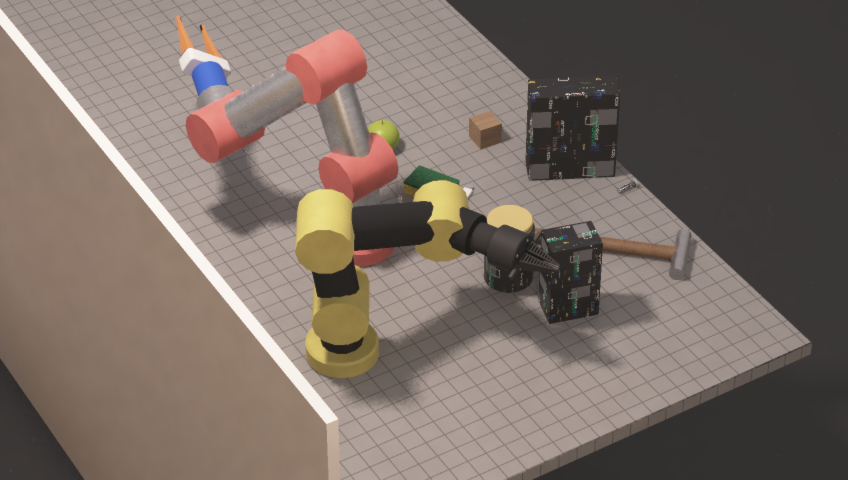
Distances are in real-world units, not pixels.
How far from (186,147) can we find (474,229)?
2.479 feet

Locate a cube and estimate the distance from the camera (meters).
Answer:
[485,130], 4.577 meters

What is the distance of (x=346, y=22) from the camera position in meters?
4.913

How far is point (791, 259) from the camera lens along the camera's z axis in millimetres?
5512

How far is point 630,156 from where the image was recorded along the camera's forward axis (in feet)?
19.013

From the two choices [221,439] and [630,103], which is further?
[630,103]

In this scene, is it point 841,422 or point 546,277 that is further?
point 841,422

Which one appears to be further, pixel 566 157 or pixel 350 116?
pixel 566 157

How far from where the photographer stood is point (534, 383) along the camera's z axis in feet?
13.514

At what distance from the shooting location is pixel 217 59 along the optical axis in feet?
14.519

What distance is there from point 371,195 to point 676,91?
1.873 metres

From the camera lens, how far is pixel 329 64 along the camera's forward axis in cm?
415.5

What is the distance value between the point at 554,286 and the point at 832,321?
53.55 inches

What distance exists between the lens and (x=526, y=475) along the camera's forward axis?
156.42 inches

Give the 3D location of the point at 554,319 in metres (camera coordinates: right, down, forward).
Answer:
(0.226, 0.137, 4.227)

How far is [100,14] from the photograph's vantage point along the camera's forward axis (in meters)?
4.935

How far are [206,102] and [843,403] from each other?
163.3 cm

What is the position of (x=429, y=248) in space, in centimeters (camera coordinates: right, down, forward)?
(0.9, 1.4, 411.8)
